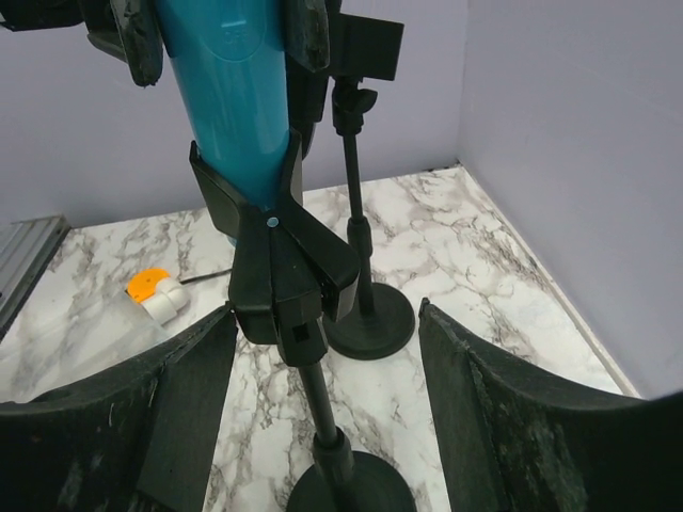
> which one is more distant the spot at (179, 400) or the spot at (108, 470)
spot at (179, 400)
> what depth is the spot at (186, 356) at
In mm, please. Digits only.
100
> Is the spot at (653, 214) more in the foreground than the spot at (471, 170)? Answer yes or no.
yes
